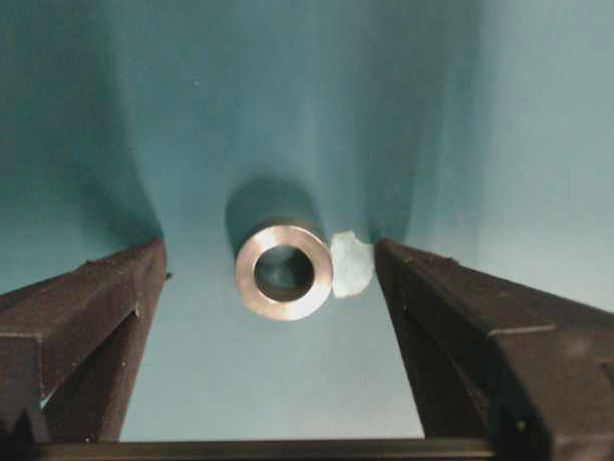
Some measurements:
Input: What is the direct line distance between the spot at (x=490, y=75) and the spot at (x=201, y=393) (inches)? Reply in plain English.
Output: The spot at (x=490, y=75) and the spot at (x=201, y=393) are 4.2 inches apart.
Input: Tell me the distance between the camera and the spot at (x=490, y=75). [inches] Reply in plain English.
Output: The camera's distance to the spot at (x=490, y=75) comes out to 5.8 inches.
Input: Distance from the spot at (x=253, y=426) to the spot at (x=5, y=3) (inches)? Reply in plain English.
Output: Measured point to point, the spot at (x=5, y=3) and the spot at (x=253, y=426) are 4.7 inches apart.
Input: Is the spot at (x=201, y=393) or is the spot at (x=571, y=385) the farther one from the camera? Reply in plain English.
Output: When the spot at (x=201, y=393) and the spot at (x=571, y=385) are compared by camera distance, the farther is the spot at (x=201, y=393).
